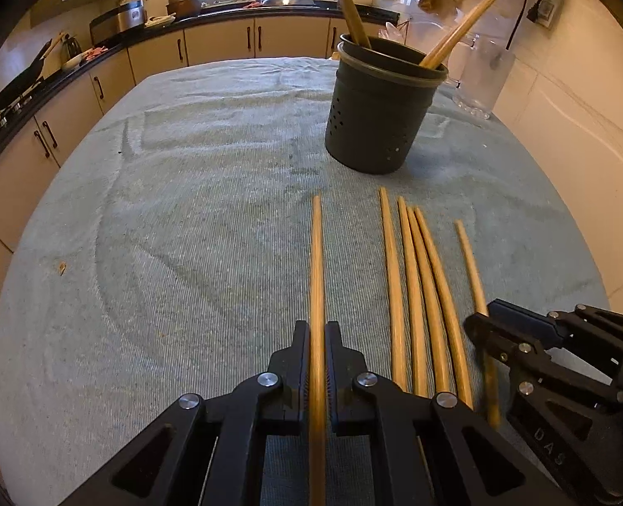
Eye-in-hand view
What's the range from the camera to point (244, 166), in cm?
19.4 centimetres
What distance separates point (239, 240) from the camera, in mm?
157 millimetres
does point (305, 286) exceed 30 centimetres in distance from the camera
no
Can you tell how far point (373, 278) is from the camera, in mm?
149 millimetres
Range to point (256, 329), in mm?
128 millimetres
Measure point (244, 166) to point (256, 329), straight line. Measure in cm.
13.1 centimetres
